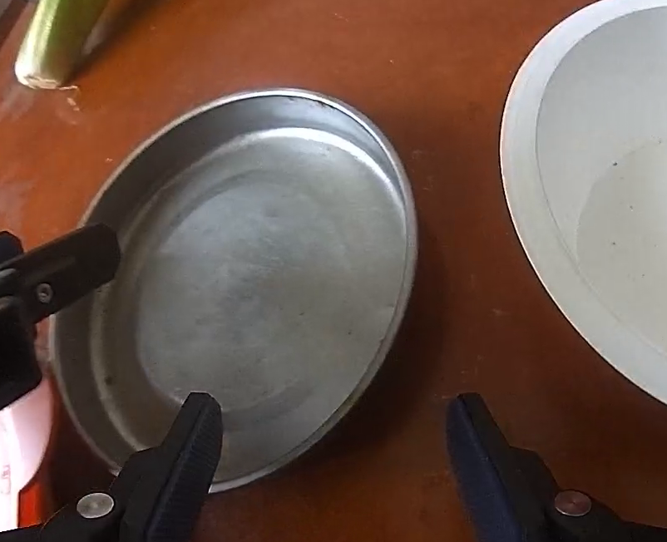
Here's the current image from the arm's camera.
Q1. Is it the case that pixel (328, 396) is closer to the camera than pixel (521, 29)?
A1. Yes

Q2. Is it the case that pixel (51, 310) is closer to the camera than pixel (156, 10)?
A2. Yes

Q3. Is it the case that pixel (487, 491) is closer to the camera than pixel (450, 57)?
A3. Yes

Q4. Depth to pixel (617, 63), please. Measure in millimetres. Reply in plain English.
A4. The distance between the camera and pixel (617, 63) comes out to 106 mm.

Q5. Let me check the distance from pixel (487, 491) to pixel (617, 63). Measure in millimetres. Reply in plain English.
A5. The distance from pixel (487, 491) to pixel (617, 63) is 103 mm.

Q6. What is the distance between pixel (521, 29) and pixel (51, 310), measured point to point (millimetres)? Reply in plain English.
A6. distance from pixel (521, 29) to pixel (51, 310) is roughly 191 mm

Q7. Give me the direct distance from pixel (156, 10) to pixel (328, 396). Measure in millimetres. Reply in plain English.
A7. Straight-line distance, pixel (156, 10) to pixel (328, 396): 285 mm.

